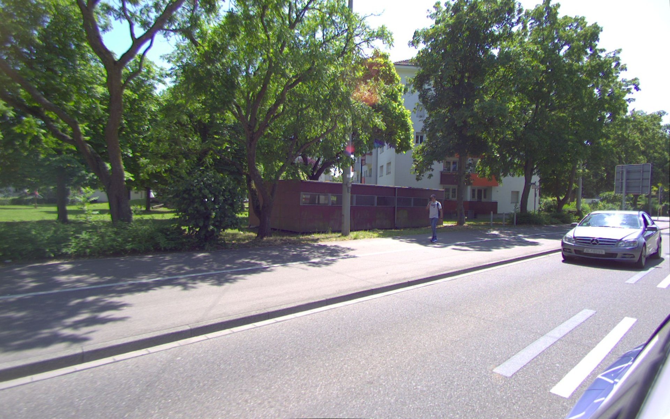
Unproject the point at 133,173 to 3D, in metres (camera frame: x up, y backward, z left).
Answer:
(1.78, -20.22, 11.51)

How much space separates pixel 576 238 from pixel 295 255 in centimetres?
776

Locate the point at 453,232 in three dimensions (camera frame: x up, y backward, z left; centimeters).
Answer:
(-118, -1591, -567)

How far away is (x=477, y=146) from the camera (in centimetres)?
1875

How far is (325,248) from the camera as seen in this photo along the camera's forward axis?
10143mm

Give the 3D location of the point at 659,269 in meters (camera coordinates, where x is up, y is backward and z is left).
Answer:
(-1.48, -8.30, -7.87)

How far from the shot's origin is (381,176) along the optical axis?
40.1 metres

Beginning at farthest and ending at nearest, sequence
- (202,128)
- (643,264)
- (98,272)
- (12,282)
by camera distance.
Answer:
1. (202,128)
2. (643,264)
3. (98,272)
4. (12,282)

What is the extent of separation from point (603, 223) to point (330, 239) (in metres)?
8.55

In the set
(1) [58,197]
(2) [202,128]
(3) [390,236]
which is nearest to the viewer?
(3) [390,236]

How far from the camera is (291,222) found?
15389mm

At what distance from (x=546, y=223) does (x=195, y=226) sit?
78.6 ft

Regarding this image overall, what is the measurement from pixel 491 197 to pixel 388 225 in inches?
831

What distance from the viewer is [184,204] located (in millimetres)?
9220

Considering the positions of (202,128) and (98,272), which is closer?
(98,272)

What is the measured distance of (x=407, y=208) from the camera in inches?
771

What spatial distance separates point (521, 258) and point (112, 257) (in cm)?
1036

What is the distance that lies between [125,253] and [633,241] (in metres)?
12.4

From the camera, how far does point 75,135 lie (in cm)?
953

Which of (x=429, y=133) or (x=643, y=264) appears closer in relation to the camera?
(x=643, y=264)

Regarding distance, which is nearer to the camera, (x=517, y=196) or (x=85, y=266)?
(x=85, y=266)

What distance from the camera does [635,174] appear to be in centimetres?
3596

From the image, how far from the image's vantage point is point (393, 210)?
1878cm
